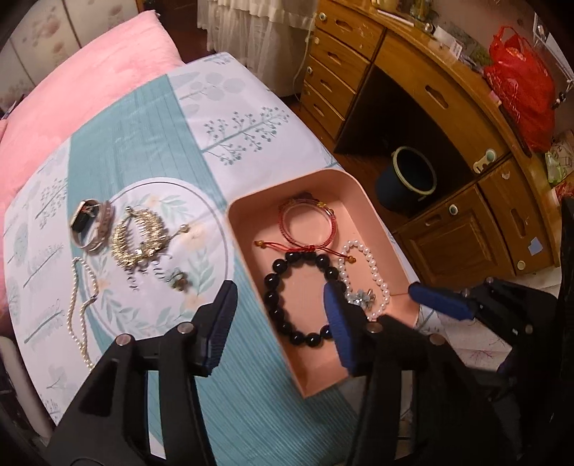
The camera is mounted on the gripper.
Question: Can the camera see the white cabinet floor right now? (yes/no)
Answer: no

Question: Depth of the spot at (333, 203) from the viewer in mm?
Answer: roughly 242 mm

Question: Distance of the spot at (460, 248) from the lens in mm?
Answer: roughly 578 mm

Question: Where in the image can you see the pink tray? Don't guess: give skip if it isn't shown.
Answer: (248, 222)

